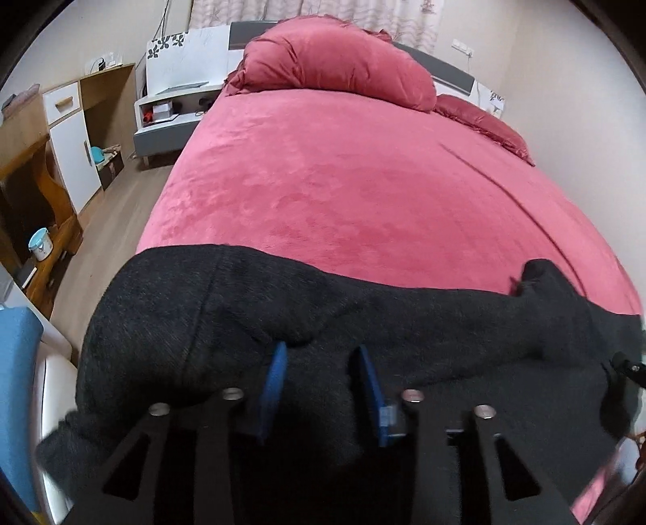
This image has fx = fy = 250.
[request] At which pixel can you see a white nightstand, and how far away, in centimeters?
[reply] column 174, row 109, 106.2 cm
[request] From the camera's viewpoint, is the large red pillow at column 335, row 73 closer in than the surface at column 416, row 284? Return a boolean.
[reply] False
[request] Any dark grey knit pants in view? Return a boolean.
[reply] True
